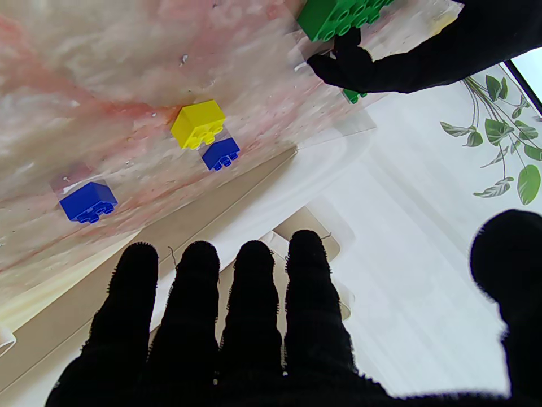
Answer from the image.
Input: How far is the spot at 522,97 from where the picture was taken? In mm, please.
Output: The spot at 522,97 sits about 1053 mm away.
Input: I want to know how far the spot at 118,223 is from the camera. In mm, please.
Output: Maybe 405 mm.
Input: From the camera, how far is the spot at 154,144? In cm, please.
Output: I'd estimate 25.4 cm.
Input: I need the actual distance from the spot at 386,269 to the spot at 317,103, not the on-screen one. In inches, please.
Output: About 15.5 in, straight-line.
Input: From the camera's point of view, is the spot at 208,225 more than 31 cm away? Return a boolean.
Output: true
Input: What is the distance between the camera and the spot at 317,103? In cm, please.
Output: It's 46.3 cm away.
